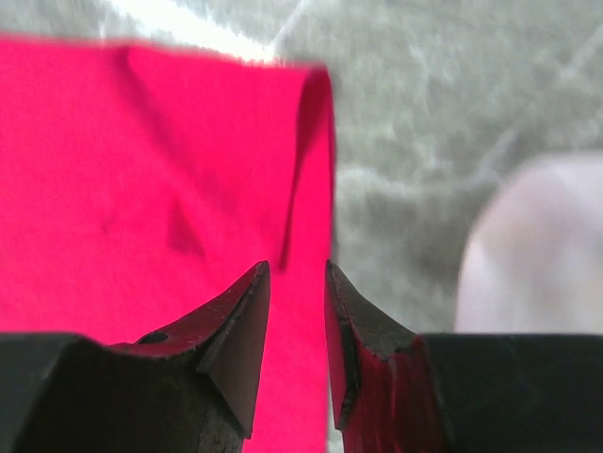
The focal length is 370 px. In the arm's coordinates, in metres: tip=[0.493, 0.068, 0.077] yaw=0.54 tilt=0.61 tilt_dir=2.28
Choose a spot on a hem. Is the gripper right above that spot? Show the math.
Hem: at (307, 83)
Spot straight below the gripper: (312, 231)
Gap right in the image ≈ -0.002 m
Gap up in the image ≈ 0.076 m
Image right, in the arm's axes = (cos(yaw), sin(yaw)) = (cos(0.54), sin(0.54)) = (0.858, 0.514)
Image up, in the arm's axes = (-sin(yaw), cos(yaw)) = (-0.514, 0.858)
Move = gap right × image right + gap up × image up = -0.002 × (0.858, 0.514) + 0.076 × (-0.514, 0.858) = (-0.041, 0.064) m
Goal = tip + move = (0.493, 0.068) + (-0.041, 0.064) = (0.452, 0.132) m
Length of the move = √((-0.041)² + 0.064²) = 0.076 m
Lined up (within 0.02 m)? 0.076 ≥ 0.02, so no
